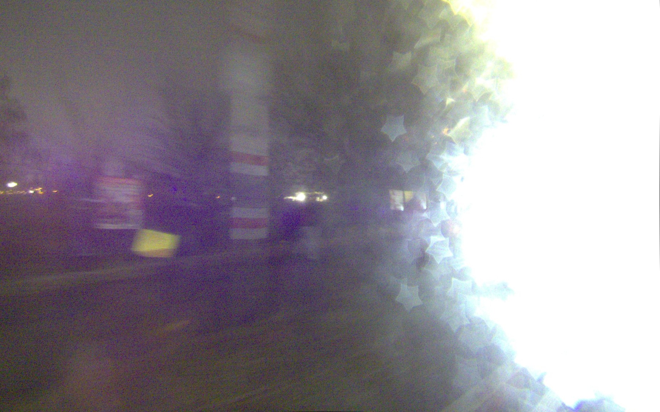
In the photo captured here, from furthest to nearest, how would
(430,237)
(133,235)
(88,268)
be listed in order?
1. (430,237)
2. (133,235)
3. (88,268)

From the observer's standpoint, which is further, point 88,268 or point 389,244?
point 389,244

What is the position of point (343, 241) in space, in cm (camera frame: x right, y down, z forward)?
(58, 121, 1083)

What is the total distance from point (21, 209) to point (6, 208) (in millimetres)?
255

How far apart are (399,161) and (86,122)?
35.5ft

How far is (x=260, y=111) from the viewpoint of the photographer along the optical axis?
3377 mm

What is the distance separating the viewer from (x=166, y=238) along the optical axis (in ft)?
29.3

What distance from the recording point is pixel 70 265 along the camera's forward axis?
693 cm

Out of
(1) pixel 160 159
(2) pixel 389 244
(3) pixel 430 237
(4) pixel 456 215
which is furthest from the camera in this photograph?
(4) pixel 456 215

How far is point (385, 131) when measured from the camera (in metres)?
13.8

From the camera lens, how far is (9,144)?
26686mm

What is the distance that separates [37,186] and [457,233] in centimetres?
1456

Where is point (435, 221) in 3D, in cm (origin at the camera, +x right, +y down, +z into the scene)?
(570, 100, 1774)

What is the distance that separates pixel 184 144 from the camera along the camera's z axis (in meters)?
10.3

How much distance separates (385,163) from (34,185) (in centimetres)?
1232

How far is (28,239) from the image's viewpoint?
7.69 m

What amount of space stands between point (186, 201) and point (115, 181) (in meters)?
2.05

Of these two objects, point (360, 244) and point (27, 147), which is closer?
point (360, 244)

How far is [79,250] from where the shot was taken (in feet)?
25.9

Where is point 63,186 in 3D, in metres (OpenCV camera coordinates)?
(-6.36, -0.37, 8.26)

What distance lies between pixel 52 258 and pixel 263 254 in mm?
4604

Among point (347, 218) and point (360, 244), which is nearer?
point (360, 244)

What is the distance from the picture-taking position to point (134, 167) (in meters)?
8.40
